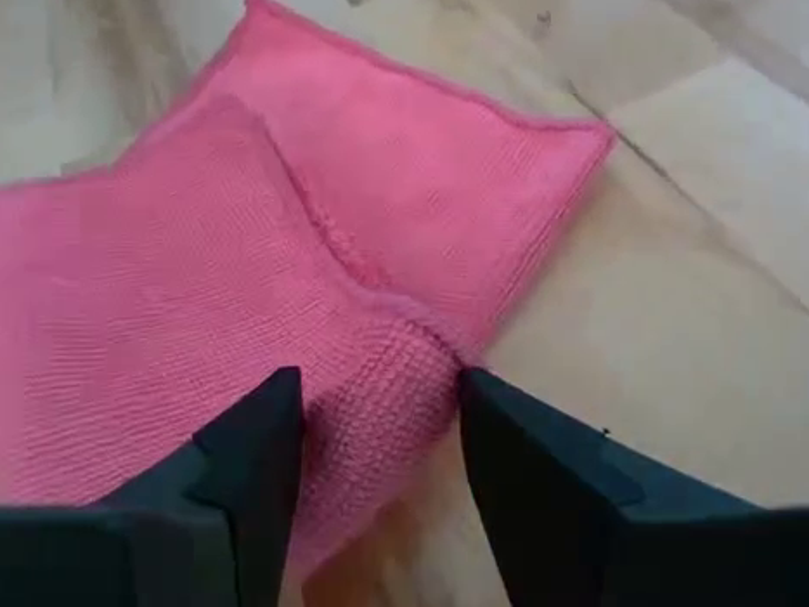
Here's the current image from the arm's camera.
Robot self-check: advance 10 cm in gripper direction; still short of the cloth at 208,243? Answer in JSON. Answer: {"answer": false}
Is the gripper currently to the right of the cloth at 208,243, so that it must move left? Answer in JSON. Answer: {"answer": true}
